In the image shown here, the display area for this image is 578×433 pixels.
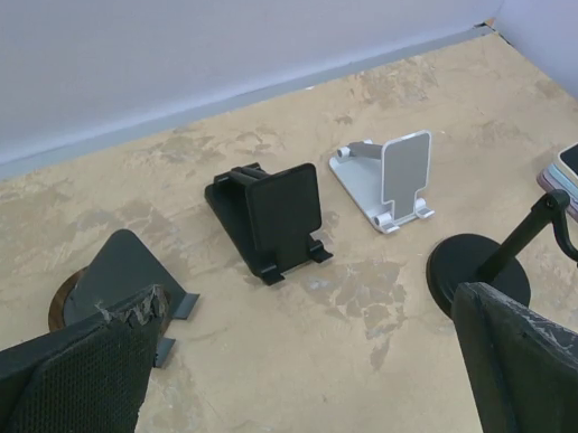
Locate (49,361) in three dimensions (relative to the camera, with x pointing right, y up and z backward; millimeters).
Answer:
(-45, -27, -96)

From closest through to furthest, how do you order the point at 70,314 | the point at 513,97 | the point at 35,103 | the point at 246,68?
the point at 70,314
the point at 35,103
the point at 246,68
the point at 513,97

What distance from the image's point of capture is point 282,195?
41.5 centimetres

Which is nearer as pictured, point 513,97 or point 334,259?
point 334,259

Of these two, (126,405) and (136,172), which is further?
(136,172)

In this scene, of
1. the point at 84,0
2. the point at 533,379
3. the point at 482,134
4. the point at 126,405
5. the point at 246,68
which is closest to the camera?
the point at 533,379

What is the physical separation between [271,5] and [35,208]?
12.63 inches

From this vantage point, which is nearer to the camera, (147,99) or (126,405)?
(126,405)

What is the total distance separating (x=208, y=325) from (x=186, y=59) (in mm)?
288

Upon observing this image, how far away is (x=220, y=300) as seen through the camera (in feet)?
1.440

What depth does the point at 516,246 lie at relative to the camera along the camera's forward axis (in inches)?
16.47

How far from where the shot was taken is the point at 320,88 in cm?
63.3

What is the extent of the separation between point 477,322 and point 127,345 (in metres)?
0.095

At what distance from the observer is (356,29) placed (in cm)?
65.9

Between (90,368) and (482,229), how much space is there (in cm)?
50.1

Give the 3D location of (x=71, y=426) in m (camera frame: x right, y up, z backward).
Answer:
(-0.044, -0.043, -0.104)

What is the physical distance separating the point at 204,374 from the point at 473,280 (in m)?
0.271

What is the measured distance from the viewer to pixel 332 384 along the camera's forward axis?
40.7 centimetres

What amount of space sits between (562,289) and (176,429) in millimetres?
416

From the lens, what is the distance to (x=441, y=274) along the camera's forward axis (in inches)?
18.57

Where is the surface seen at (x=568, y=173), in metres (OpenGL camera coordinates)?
(0.344, 0.052, -0.555)

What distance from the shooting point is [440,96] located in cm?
67.0

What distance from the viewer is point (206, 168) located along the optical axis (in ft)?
1.723
